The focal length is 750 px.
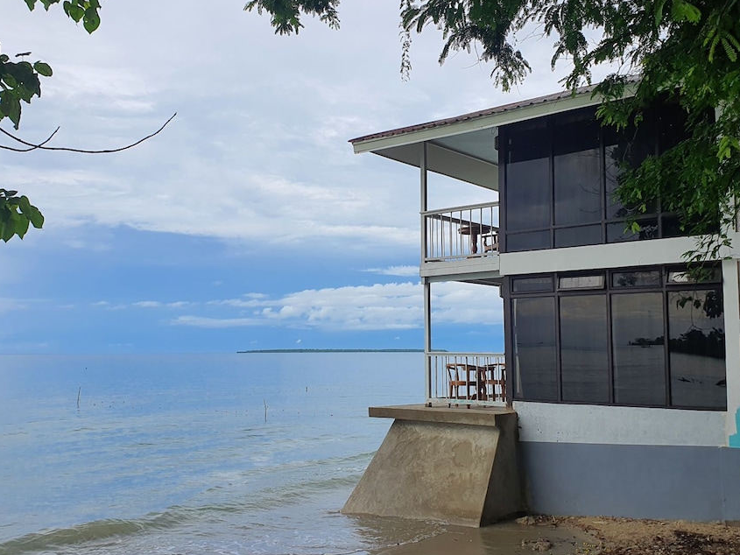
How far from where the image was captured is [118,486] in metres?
25.1

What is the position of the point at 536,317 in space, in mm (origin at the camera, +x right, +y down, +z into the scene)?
(2733, 655, 12279)

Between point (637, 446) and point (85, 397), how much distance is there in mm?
61369

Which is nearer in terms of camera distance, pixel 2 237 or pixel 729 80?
pixel 2 237

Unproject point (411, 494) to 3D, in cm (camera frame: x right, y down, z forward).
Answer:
(69, 361, 1248)

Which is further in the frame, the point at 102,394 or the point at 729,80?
the point at 102,394

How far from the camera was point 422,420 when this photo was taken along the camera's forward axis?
12.9m

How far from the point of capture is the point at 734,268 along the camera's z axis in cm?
1026

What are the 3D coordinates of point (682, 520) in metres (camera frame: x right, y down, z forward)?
(4.37, 3.39, 10.47)

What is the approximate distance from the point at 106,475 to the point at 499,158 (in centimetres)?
2083

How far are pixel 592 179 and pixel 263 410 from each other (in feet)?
147

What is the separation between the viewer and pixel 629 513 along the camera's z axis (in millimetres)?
10961

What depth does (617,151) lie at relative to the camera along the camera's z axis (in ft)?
37.8

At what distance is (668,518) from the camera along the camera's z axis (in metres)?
10.6

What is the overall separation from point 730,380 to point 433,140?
633cm

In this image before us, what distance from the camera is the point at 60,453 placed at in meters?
32.9

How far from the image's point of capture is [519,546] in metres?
10.3

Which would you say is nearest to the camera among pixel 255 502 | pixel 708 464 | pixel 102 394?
pixel 708 464

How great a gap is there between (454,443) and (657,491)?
10.5 feet

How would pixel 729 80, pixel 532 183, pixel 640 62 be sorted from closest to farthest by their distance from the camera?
pixel 729 80, pixel 640 62, pixel 532 183

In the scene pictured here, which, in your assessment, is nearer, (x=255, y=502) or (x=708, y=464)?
(x=708, y=464)

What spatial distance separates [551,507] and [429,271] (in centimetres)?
449

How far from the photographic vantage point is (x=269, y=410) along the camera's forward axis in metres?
53.7
